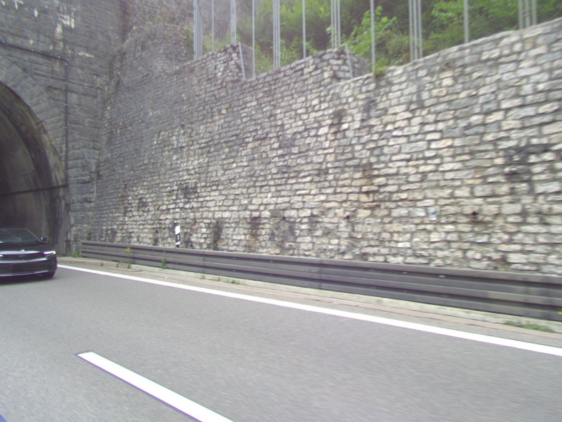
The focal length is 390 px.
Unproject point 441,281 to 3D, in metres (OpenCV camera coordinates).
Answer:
(2.66, 1.13, 6.34)

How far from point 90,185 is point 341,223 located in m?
13.3

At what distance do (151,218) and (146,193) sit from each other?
1.13m

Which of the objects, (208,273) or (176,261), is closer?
(208,273)

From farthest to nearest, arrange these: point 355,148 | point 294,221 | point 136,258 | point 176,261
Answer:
1. point 136,258
2. point 176,261
3. point 294,221
4. point 355,148

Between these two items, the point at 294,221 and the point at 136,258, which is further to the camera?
the point at 136,258

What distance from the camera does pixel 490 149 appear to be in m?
6.71

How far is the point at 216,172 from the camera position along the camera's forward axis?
11.9 meters

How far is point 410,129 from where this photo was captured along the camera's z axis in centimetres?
786

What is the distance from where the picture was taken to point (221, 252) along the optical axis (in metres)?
11.0

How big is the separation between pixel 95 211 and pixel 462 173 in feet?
50.2

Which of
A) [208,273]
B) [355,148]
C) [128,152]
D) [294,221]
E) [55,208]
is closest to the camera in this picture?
[355,148]

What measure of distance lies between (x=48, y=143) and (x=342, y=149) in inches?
556

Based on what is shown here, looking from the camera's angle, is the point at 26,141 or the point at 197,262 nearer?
the point at 197,262

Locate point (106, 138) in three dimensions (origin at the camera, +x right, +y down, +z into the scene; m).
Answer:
(-7.79, -3.12, 17.68)

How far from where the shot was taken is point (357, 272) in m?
7.47

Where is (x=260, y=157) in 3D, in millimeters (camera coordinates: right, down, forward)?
(-550, -1439, 10748)

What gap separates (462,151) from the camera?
6999 mm

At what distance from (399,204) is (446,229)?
3.49 ft

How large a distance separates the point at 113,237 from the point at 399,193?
12.0 m

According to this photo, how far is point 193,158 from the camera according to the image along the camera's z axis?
13.0m

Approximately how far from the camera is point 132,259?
13393mm

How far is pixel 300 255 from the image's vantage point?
9.09m
